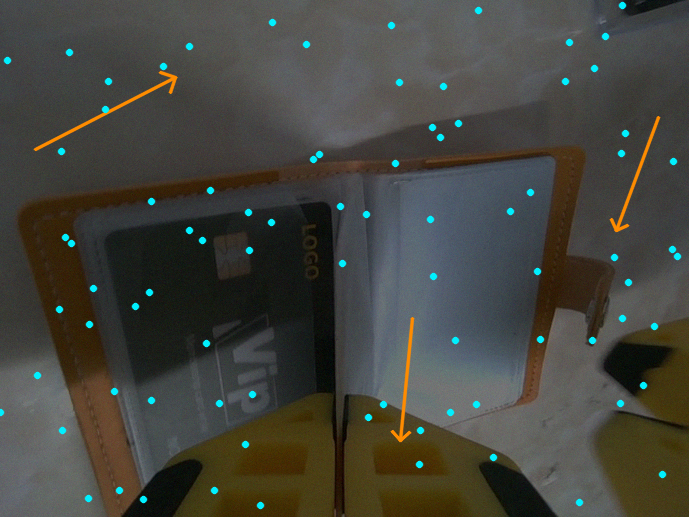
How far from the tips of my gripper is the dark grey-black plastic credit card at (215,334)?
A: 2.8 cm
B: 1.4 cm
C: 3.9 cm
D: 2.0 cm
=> C
